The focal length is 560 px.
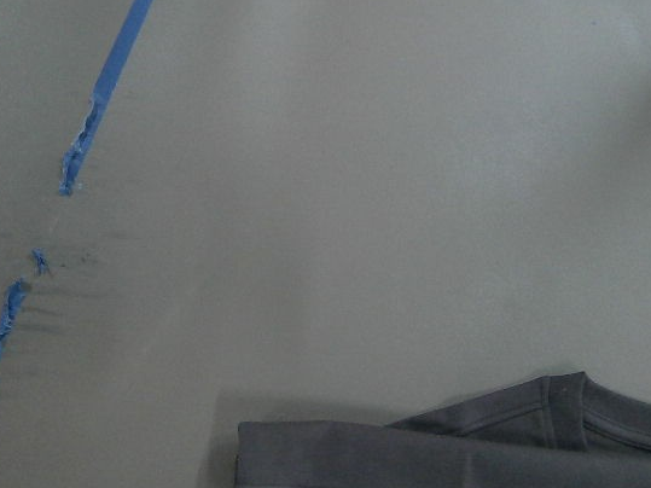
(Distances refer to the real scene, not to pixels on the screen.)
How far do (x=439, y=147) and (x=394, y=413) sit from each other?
0.153 metres

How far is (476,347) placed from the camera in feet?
0.959

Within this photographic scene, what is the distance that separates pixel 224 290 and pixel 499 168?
6.89 inches

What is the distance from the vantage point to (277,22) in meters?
0.340

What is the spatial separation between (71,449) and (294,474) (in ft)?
0.324

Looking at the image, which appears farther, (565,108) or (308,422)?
(565,108)

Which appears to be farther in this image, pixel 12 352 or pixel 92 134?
pixel 92 134

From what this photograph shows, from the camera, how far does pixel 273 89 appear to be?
32.4 cm

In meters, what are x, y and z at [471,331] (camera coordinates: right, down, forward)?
(0.077, 0.046, 0.295)

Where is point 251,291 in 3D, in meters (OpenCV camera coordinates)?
(-0.037, 0.024, 0.283)

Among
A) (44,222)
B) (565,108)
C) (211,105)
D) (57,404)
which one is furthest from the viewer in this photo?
(565,108)

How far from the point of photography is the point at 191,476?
25.1cm

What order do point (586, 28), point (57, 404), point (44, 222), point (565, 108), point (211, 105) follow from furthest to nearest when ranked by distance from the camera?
point (586, 28)
point (565, 108)
point (211, 105)
point (44, 222)
point (57, 404)

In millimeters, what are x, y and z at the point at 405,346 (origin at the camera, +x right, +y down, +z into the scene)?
(41, 52, 286)

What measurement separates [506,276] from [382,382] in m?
0.093

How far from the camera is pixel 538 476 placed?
0.272 metres

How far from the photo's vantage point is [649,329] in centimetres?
31.2

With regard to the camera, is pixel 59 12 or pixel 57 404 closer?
pixel 57 404

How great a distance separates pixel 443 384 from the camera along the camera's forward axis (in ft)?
0.928

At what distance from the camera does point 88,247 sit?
27.7cm

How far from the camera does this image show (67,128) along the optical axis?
29.5cm

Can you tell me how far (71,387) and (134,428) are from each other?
3.4cm

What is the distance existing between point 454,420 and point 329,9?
0.826 ft
